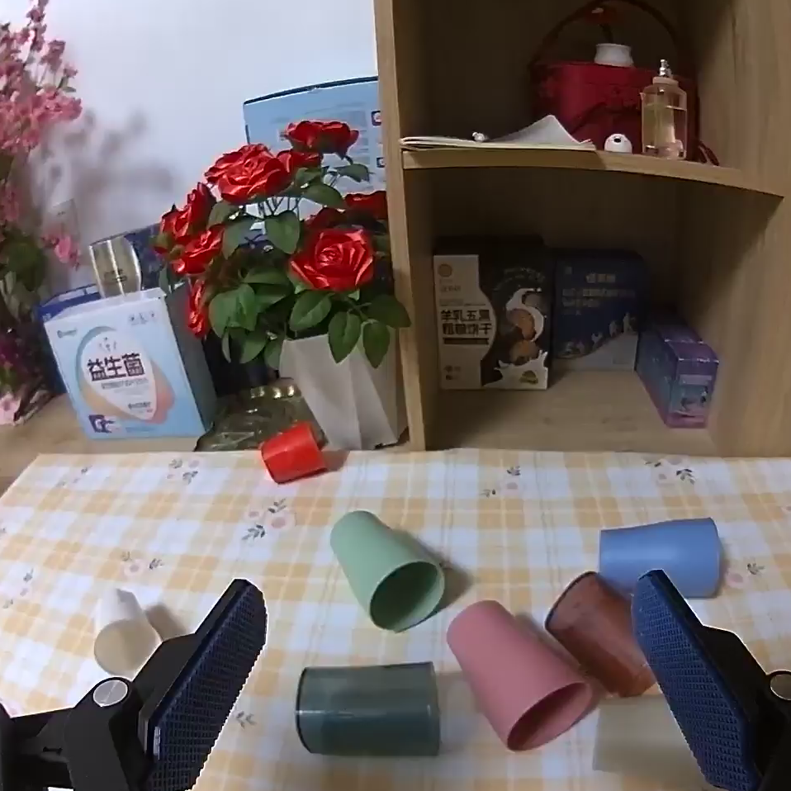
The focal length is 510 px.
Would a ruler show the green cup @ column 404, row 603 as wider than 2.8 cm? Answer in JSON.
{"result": true}
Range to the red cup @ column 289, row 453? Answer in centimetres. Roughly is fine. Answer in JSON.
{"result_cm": 57}
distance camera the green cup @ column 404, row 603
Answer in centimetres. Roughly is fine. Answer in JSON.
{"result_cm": 43}
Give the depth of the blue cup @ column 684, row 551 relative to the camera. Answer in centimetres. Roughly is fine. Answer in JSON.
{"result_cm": 39}
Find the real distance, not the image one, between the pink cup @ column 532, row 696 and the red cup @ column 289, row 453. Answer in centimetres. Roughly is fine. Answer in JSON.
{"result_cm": 39}
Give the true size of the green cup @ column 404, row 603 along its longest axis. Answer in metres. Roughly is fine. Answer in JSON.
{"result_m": 0.11}
